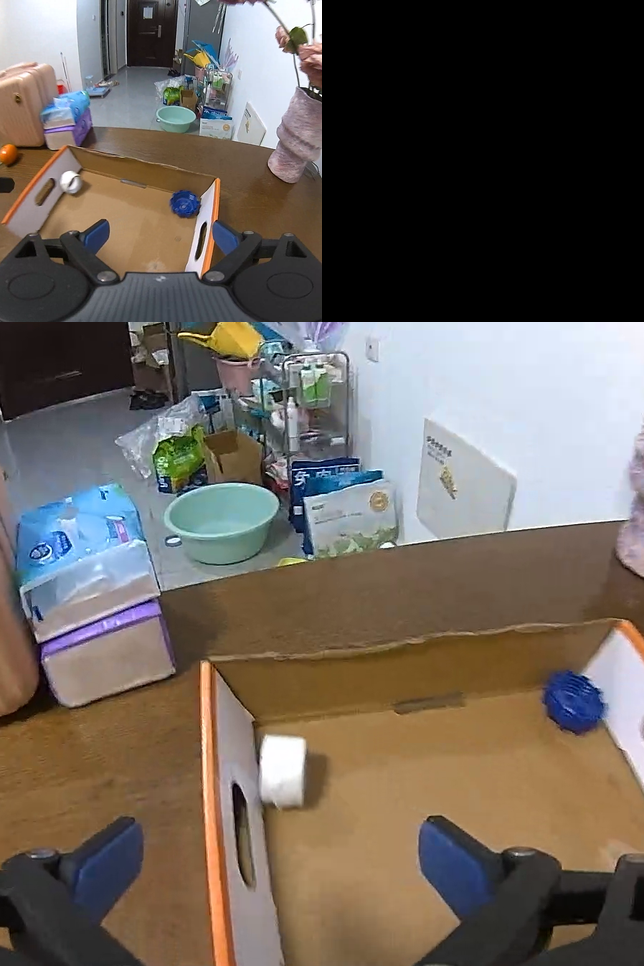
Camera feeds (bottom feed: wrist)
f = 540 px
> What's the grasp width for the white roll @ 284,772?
0.028 metres.
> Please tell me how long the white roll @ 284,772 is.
0.046 metres.
